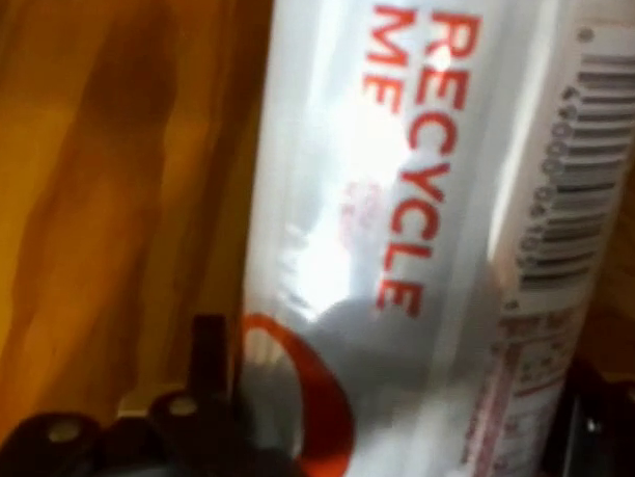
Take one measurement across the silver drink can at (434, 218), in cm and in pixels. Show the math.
Actual size ≈ 5.6 cm
Opposite edges: (252, 198), (607, 237)
Size in pixels = sqrt((607 - 252)^2 + (237 - 198)^2) = 357 px
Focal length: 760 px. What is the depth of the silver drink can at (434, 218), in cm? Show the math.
Depth = focal length * actual size / size in pixels = 760 * 5.6 / 357 = 11.9 cm
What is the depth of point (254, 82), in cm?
27.1
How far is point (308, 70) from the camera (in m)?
0.114
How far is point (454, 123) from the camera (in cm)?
10.6
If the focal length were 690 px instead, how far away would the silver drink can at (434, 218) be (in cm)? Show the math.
Depth = focal length * actual size / size in pixels = 690 * 5.6 / 357 = 10.8 cm
